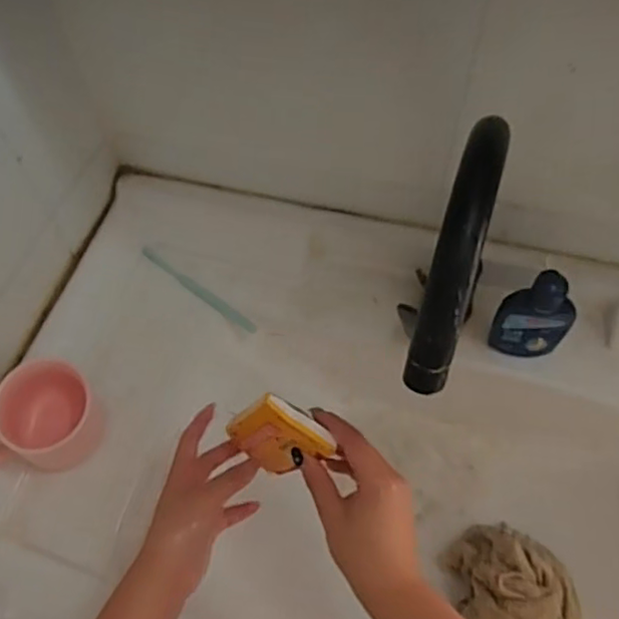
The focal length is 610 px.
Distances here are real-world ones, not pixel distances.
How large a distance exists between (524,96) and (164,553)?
43.6 centimetres

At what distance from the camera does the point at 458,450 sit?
691 millimetres

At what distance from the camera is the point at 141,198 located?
700 millimetres

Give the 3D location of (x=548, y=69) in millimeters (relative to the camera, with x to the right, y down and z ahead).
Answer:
(178, -182, 466)

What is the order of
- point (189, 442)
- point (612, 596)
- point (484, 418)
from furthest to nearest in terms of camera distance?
point (484, 418) > point (612, 596) > point (189, 442)

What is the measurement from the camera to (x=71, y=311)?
2.119 ft

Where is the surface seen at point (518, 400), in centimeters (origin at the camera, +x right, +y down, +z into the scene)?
(21.6, 9.3, 68.1)

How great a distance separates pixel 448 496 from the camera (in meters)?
0.68

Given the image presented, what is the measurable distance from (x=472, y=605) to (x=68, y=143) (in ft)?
1.91

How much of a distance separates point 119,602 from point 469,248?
0.32m

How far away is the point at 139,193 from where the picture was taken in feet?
2.29

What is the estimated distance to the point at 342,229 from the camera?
0.68 meters

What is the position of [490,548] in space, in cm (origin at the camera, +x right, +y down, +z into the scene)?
(16.1, 21.5, 60.1)

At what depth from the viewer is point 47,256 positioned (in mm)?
617

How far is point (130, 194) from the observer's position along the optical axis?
0.70 metres

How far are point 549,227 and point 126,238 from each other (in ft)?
1.48

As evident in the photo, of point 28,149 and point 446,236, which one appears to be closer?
point 446,236

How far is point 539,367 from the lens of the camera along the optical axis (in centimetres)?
67.4

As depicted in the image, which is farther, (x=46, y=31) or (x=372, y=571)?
(x=46, y=31)

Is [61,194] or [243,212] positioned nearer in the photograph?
[61,194]

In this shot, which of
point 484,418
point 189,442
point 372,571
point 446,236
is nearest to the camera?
point 446,236

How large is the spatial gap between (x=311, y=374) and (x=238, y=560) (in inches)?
7.98

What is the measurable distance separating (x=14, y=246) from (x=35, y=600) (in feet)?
1.03
